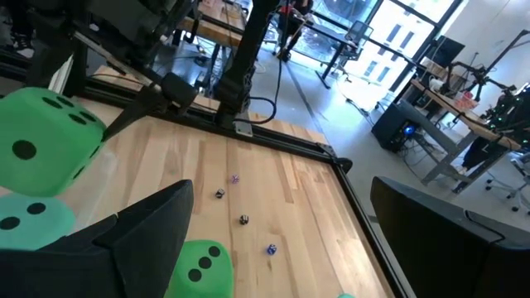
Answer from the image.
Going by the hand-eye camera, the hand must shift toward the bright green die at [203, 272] down.
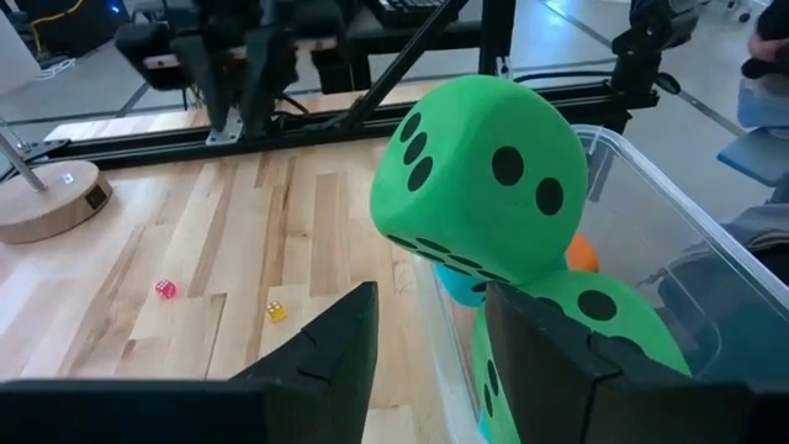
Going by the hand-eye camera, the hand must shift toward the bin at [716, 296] down.
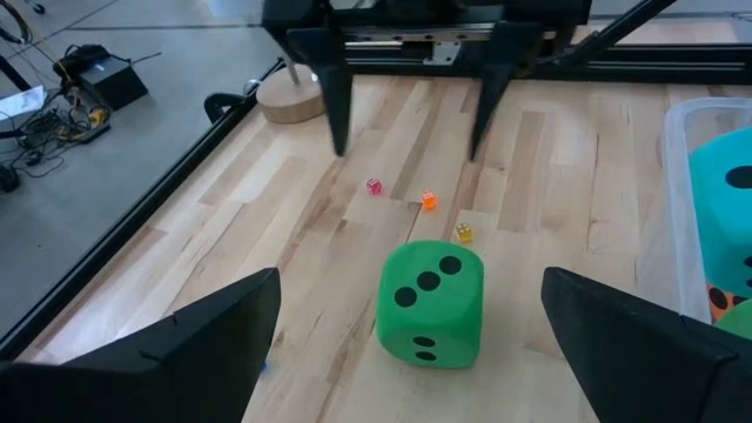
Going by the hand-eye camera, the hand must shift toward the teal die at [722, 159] up.
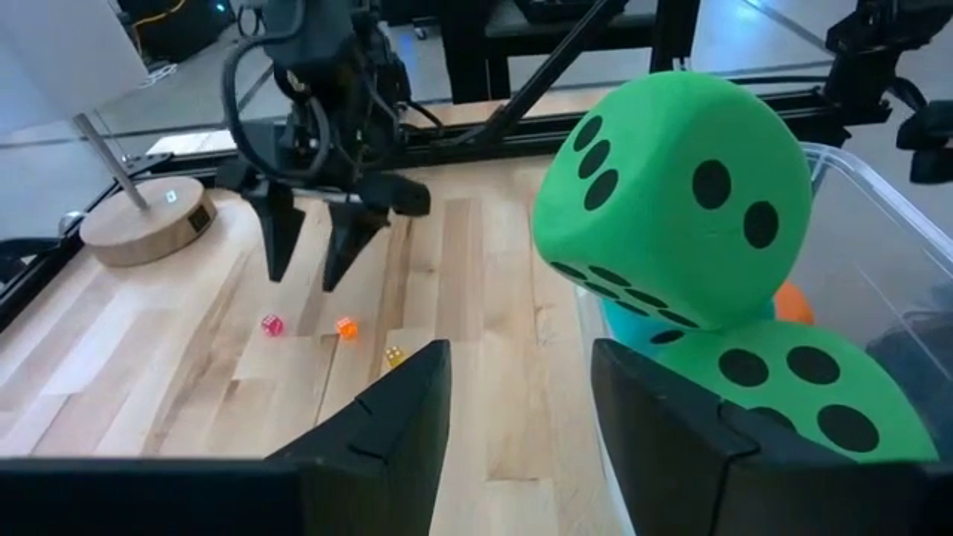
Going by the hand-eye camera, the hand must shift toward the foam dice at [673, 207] up.
